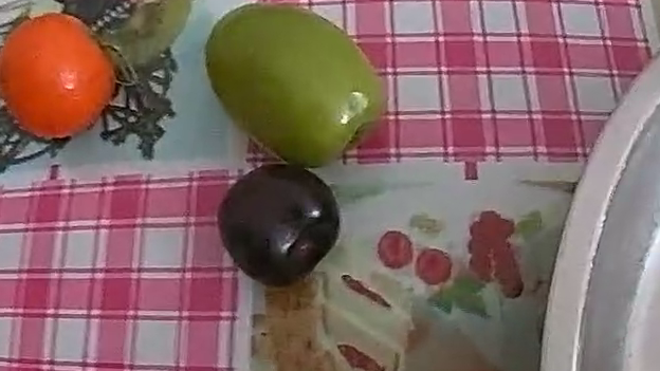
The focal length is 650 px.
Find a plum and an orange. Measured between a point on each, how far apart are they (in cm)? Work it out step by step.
Plum: at (280, 222), depth ≈ 15.3 cm
Orange: at (54, 73), depth ≈ 16.6 cm
Offset across the image ≈ 7.8 cm
Depth offset = 16.6 − 15.3 = 1.3 cm
Straight-line distance = √(offset across the image² + depth offset²) = √(7.8² + 1.3²) = 7.9 cm
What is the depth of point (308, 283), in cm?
17.0
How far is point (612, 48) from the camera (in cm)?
17.5
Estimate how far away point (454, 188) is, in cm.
17.1
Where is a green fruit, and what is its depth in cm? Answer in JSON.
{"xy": [293, 86], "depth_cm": 15.1}
